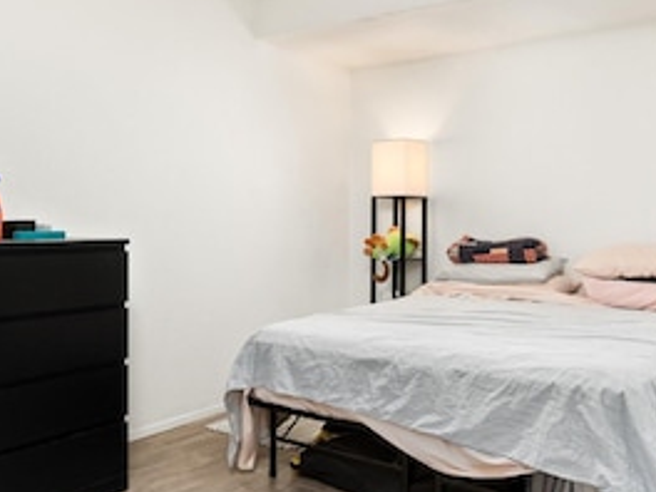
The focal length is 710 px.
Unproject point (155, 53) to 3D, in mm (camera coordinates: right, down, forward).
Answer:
(-955, -1063, 3842)

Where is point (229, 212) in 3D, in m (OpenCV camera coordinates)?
(-0.62, -0.21, 4.39)

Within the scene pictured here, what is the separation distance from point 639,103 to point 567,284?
1158mm

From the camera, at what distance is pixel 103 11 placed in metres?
3.56

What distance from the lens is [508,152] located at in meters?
4.77

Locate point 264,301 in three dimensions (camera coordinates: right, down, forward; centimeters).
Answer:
(-43, 36, 470)

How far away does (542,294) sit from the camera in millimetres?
3951

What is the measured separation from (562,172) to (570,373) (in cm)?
251

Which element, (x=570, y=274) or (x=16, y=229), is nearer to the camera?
(x=16, y=229)

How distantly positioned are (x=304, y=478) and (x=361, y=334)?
0.75 meters

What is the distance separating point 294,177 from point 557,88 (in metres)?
1.80

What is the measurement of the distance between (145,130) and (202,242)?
30.0 inches

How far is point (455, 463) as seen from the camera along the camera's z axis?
250 cm

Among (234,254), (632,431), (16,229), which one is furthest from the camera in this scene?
(234,254)

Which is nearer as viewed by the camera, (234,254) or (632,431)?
(632,431)

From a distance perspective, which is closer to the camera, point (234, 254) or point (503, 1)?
point (503, 1)

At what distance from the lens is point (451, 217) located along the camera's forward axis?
198 inches

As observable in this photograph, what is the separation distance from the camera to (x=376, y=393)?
2688mm

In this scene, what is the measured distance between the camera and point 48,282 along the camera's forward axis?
272 centimetres

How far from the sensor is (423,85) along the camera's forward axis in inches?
200

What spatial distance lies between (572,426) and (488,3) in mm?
2394

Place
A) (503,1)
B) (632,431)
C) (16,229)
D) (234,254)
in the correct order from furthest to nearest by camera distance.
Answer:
(234,254), (503,1), (16,229), (632,431)

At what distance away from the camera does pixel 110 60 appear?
142 inches
